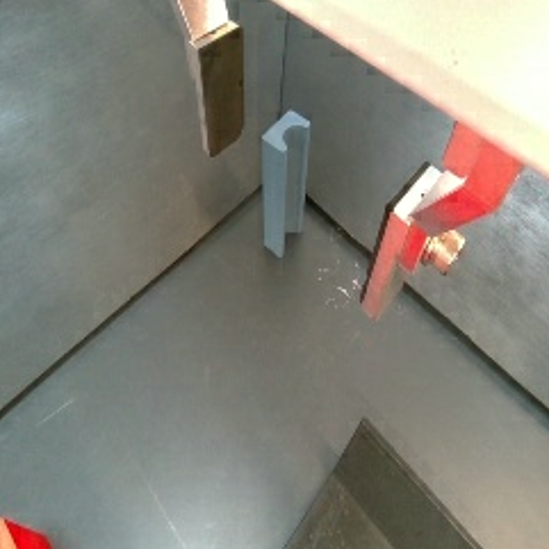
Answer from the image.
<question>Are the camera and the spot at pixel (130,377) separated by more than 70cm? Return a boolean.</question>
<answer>False</answer>
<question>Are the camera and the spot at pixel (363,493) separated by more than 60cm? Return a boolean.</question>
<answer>False</answer>
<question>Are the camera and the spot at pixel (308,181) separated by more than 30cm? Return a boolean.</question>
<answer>True</answer>
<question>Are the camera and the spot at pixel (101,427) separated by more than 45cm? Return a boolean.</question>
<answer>False</answer>
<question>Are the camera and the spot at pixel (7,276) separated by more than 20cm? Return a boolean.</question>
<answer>True</answer>
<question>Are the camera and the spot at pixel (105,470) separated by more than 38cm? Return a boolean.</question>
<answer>False</answer>
